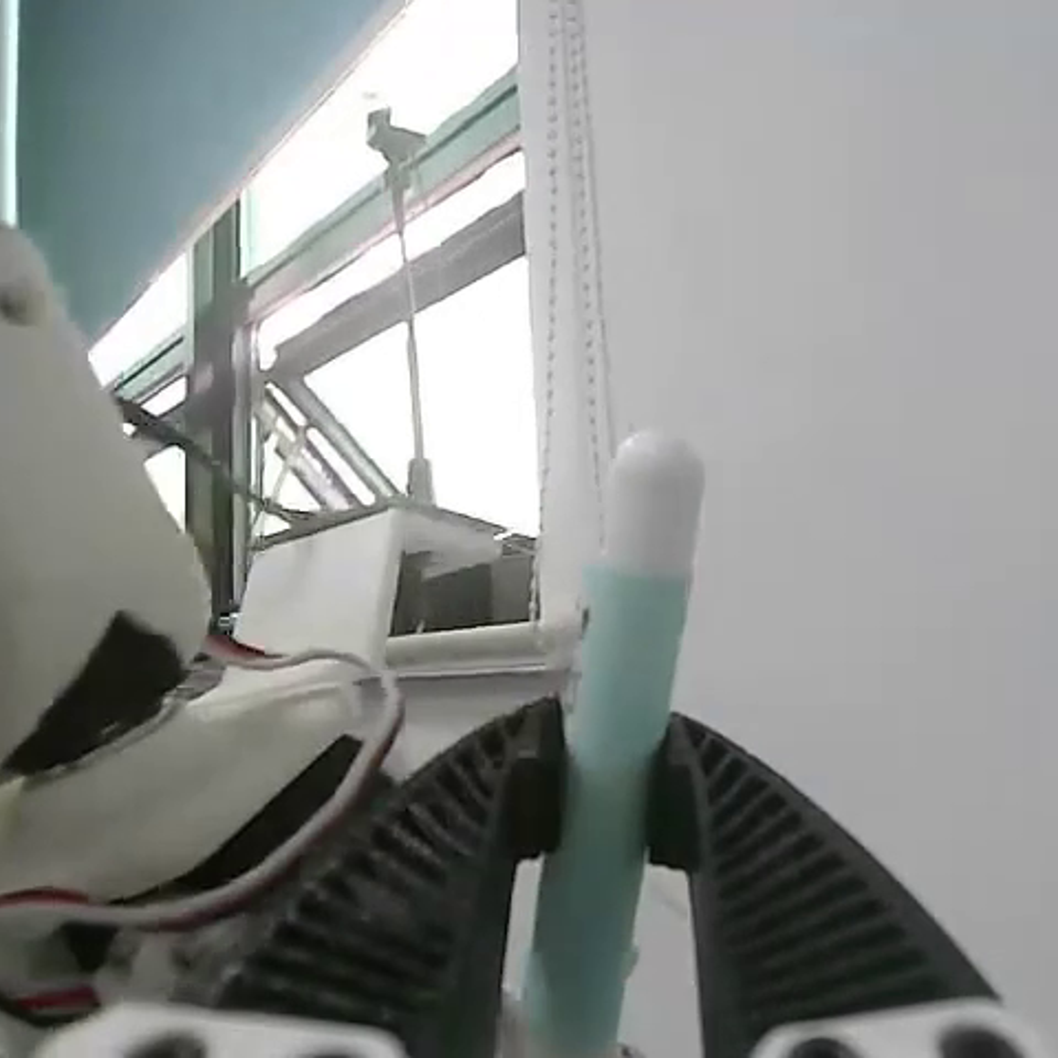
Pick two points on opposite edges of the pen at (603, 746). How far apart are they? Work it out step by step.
Actual size ~ 1.1 cm
Edges: (564, 740), (655, 754)
Size in pixels = sqrt((655 - 564)**2 + (754 - 740)**2) = 92 px
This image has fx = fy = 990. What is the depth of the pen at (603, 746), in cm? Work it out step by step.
Distance from the camera = focal length * actual size / size in pixels = 990 * 1.1 / 92 = 11.8 cm
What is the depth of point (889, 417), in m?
0.50
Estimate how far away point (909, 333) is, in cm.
49.5
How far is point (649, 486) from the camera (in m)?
0.12
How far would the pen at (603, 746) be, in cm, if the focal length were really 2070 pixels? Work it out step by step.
Distance from the camera = focal length * actual size / size in pixels = 2070 * 1.1 / 92 = 24.8 cm
